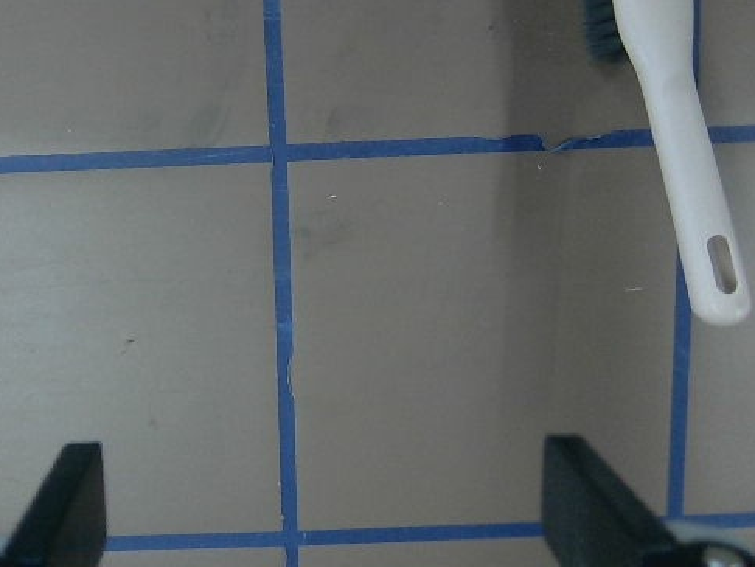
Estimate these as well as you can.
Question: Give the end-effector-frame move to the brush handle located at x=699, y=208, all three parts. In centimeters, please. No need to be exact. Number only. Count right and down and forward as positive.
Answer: 19, -3, 19

